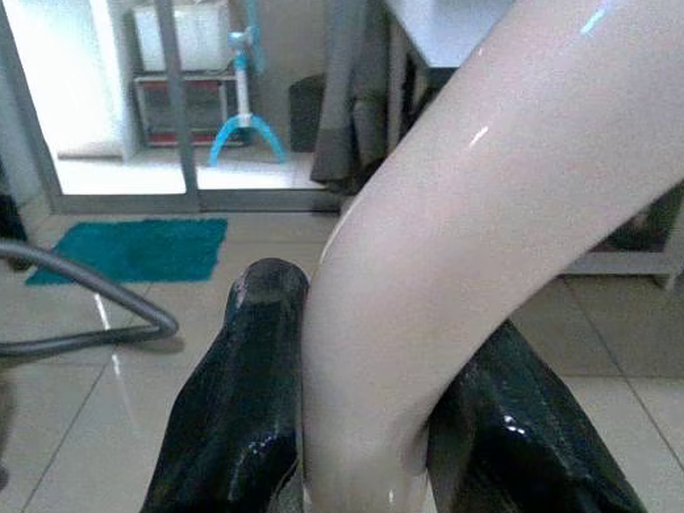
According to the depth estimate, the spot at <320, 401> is 70 mm from the camera.
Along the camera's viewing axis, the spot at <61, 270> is 879 mm out.
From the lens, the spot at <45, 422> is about 981 mm away.
